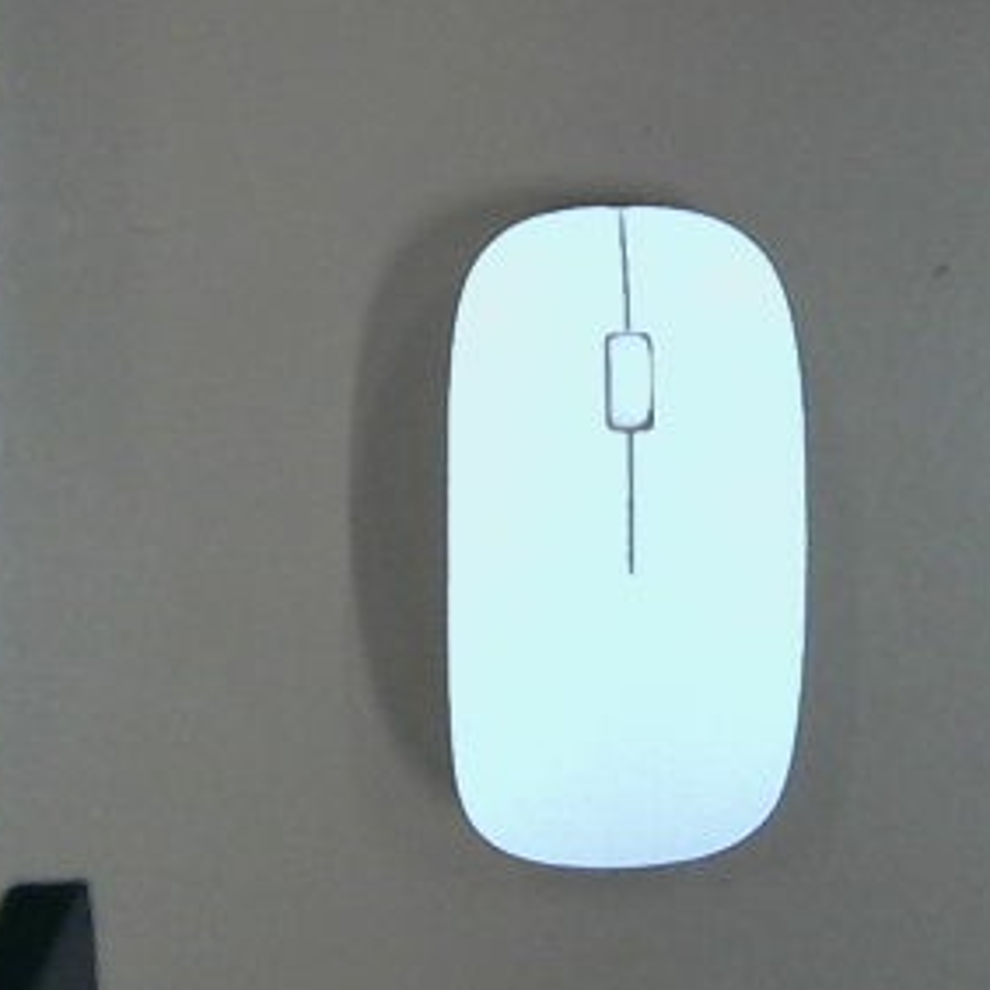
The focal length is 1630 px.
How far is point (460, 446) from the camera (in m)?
0.25
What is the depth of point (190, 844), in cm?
27.9
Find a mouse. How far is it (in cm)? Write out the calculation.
Pixel: (627, 477)
Edge pixels: (627, 208), (627, 865)
Size in the image = 865 - 208 = 657 px
True size: about 10.5 cm
Distance from the camera = focal length * true size / size in the image = 1630 * 10.5 / 657 = 26.1 cm
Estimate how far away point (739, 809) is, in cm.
25.7
